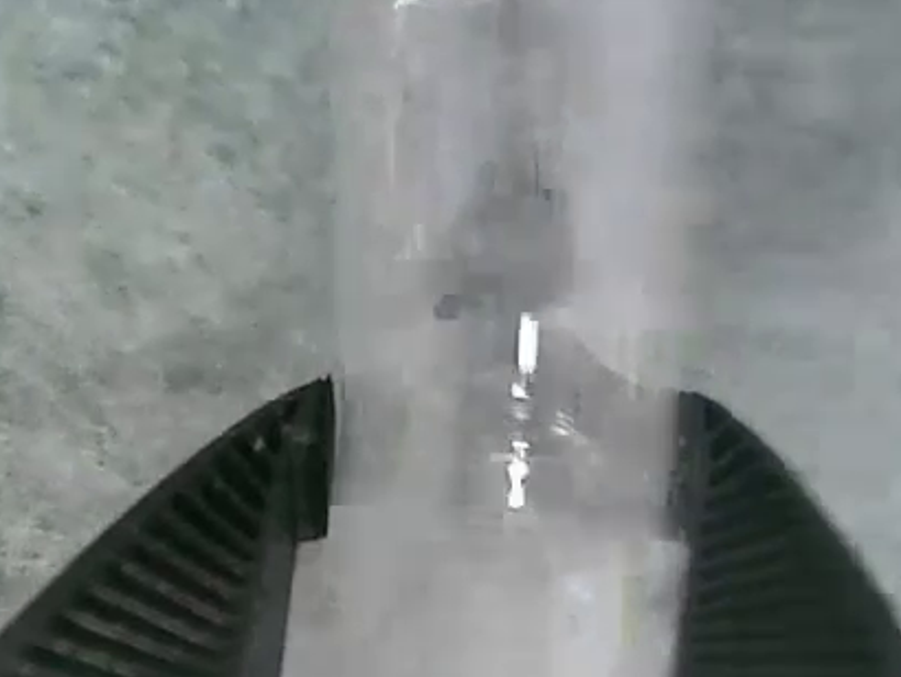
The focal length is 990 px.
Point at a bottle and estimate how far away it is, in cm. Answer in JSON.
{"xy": [517, 7], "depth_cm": 11.6}
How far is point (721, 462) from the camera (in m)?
0.114
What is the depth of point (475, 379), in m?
0.130
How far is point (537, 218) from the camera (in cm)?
12.3
